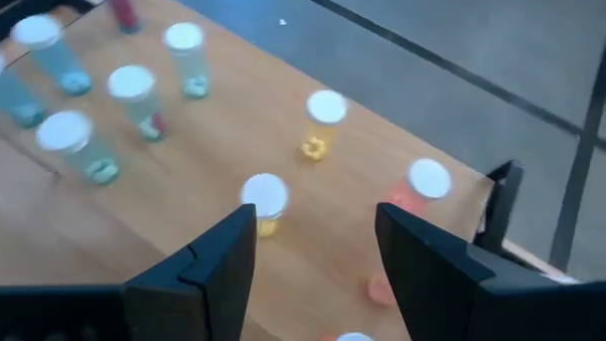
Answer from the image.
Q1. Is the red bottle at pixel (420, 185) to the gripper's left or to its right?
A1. right

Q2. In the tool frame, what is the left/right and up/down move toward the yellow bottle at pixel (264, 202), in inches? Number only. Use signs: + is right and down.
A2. -1.0, 1.2

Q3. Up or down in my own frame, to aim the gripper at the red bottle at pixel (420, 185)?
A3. down

